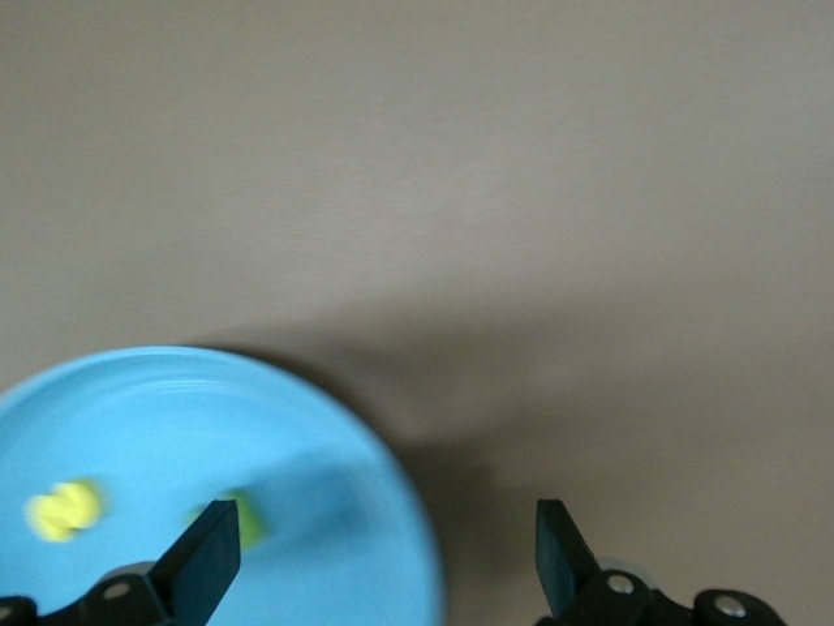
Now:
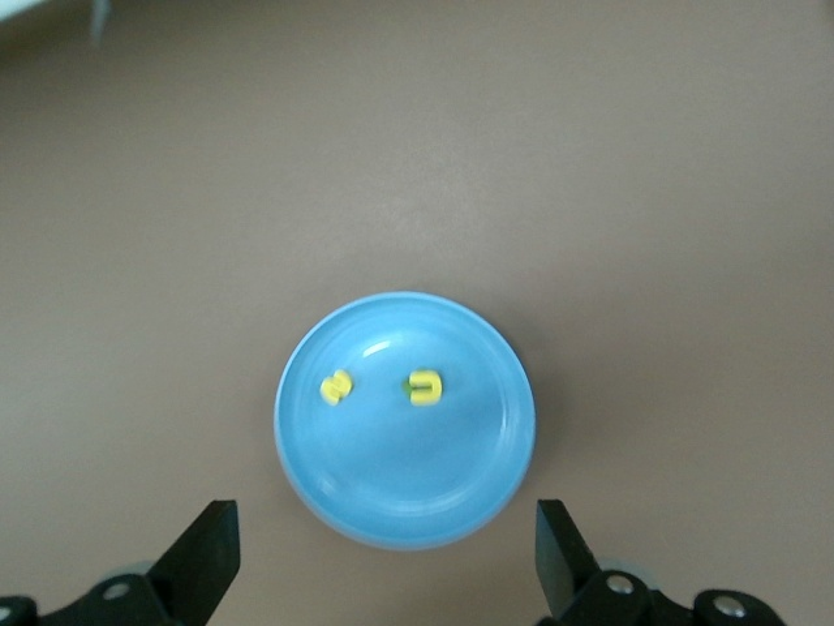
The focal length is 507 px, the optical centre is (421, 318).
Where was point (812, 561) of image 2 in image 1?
out of view
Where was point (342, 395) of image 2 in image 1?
[80, 526]
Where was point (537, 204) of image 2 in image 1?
[490, 201]
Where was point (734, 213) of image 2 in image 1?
out of view
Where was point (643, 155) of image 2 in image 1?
[695, 134]
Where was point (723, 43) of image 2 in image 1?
out of view
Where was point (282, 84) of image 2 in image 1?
out of view
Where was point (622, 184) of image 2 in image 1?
[651, 184]
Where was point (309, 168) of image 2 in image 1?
[54, 80]
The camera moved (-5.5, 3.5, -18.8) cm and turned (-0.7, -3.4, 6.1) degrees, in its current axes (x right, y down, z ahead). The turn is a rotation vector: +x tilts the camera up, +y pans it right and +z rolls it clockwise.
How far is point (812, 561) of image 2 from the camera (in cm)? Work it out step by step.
Match in image 1: out of view, so can't triangulate
Depth ≈ 40.5 cm
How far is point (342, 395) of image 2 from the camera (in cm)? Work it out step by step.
Match in image 1: (80, 526)
Lens distortion: small
With the camera's turn undone = (80, 526) rotated by (0.7, 3.4, -6.1) degrees = (146, 544)
Shift in x = 146 − 342 = -196 px
Pixels from centre = 146 − 421 = -275 px
Depth = (focal length × move right − pixels from centre × move ahead) / shift = (507 × (-5.5) − (-275) × (-18.8)) / (-196) = (-2788.5 − 5170) / (-196) = -7958.5 / (-196) = 40.6 cm
